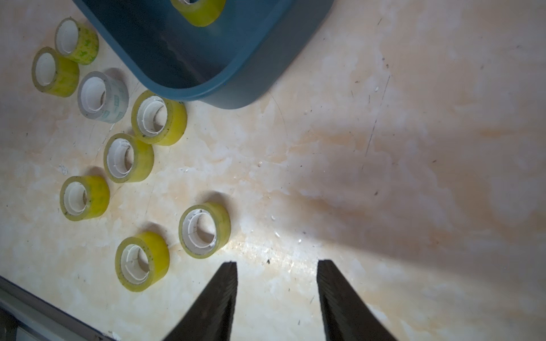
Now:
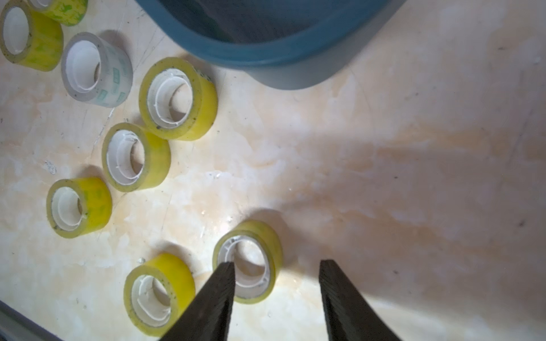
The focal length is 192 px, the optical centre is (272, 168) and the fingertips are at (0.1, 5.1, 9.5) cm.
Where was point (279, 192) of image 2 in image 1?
[228, 180]
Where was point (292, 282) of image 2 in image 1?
[237, 245]
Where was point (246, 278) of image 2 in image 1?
[203, 243]
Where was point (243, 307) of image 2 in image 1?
[197, 260]
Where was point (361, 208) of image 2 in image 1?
[281, 188]
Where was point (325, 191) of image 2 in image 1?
[257, 177]
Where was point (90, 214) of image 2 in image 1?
[93, 202]
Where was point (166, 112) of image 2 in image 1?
[151, 125]
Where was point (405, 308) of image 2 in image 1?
[311, 258]
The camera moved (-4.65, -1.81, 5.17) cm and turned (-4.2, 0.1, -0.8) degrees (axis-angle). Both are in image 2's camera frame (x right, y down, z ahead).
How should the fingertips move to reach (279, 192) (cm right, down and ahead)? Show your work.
In image 1: (228, 180)
Lens distortion: small
Without the rotation = (228, 180) rotated by (4.2, -0.1, 0.8) degrees = (228, 165)
Parallax in x = 228 - 279 = -51 px
Pixels from centre = 228 - 272 = -44 px
Depth = (focal length * move right - pixels from centre * move ahead) / parallax = (192 * (-4.65) - (-44) * 5.17) / (-51) = (-892.8 - (-227.48)) / (-51) = -665.32 / (-51) = 13.0 cm
Right of the camera = (x - centre x) * depth / focal length = (279 - 272) * 13.0 / 192 = 0.5 cm
Down from the camera = (y - centre y) * depth / focal length = (192 - 168) * 13.0 / 192 = 1.6 cm
From the fingertips = (right, down, depth) - fingertips = (0.5, 1.6, 13.0) - (0.1, 5.1, 9.5) = (0.4, -3.5, 3.5) cm
Between the fingers? no
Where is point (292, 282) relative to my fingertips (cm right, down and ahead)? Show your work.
In image 1: (237, 245)
Lens distortion: small
Without the rotation = (237, 245) rotated by (4.2, -0.1, 0.8) degrees = (237, 229)
Parallax in x = 237 - 292 = -55 px
Pixels from centre = 237 - 272 = -35 px
Depth = (focal length * move right - pixels from centre * move ahead) / parallax = (192 * (-4.65) - (-35) * 5.17) / (-55) = (-892.8 - (-180.95)) / (-55) = -711.85 / (-55) = 12.9 cm
Right of the camera ~ 1.3 cm
Down from the camera ~ 7.1 cm
From the fingertips = (right, down, depth) - fingertips = (1.3, 7.1, 12.9) - (0.1, 5.1, 9.5) = (1.2, 2.0, 3.4) cm
Between the fingers? no
